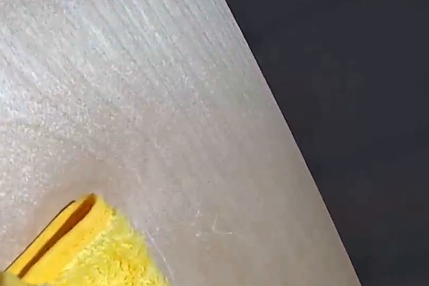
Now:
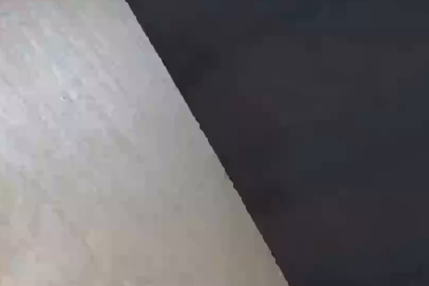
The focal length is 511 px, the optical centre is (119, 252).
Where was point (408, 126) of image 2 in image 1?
out of view
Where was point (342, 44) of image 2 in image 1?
[391, 23]
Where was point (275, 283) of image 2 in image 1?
[330, 241]
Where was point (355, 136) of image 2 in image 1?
[397, 115]
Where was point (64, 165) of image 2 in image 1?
[165, 119]
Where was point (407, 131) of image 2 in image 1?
out of view
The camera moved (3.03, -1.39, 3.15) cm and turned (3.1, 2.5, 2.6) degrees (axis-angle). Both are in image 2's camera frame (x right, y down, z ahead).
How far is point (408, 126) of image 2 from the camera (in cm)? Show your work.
Match in image 1: out of view, so can't triangulate
Estimated depth ≈ 72.1 cm
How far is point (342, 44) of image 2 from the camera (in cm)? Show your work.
Match in image 1: (391, 23)
Lens distortion: too large to triangulate
Estimated depth ≈ 70.9 cm
